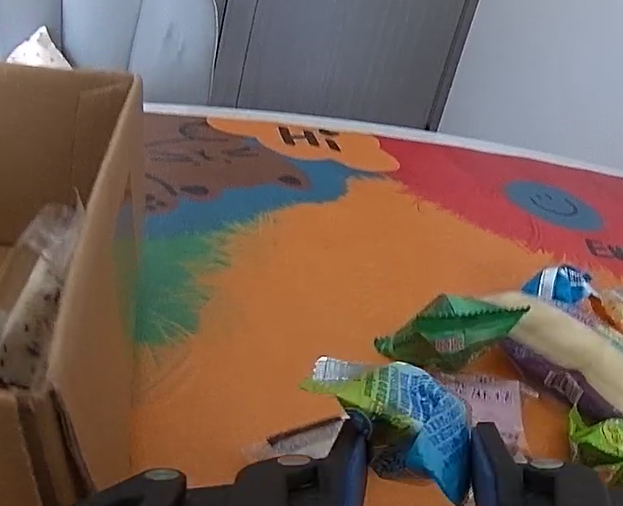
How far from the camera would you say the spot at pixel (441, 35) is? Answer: Roughly 1884 millimeters.
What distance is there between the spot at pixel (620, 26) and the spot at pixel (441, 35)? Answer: Around 801 millimeters, point to point.
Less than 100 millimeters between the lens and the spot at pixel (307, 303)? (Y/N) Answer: N
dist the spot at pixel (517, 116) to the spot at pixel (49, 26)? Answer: About 1220 millimeters.
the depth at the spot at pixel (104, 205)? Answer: I'd estimate 166 millimeters.
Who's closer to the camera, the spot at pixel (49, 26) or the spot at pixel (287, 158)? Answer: The spot at pixel (287, 158) sits closer.
